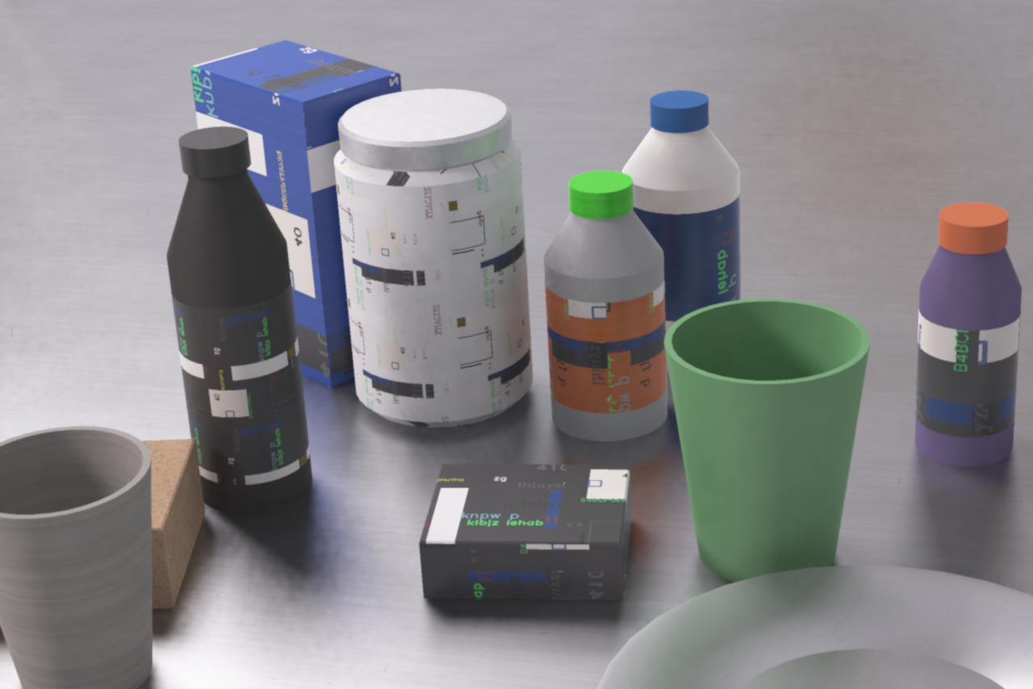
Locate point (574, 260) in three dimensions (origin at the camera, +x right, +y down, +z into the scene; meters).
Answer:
(0.027, -0.039, 0.937)

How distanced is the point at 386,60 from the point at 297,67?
0.55 m

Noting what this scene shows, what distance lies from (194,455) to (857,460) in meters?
0.30

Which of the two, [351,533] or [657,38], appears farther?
[657,38]

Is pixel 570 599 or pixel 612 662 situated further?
pixel 570 599

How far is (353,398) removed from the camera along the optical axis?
3.358ft

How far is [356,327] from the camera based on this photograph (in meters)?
0.99

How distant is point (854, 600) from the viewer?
80.6 cm

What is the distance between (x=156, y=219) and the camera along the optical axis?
1.27 metres

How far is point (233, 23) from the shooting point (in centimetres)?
168.3

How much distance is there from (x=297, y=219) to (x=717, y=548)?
294 millimetres

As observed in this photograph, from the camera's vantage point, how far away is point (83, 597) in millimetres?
760

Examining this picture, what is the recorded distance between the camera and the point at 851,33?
156.2 centimetres

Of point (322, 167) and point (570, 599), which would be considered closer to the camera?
point (570, 599)

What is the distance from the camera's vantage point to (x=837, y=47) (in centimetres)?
153.1

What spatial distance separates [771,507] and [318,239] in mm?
296

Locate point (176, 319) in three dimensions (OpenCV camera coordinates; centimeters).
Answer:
(-15.1, -1.1, 89.7)
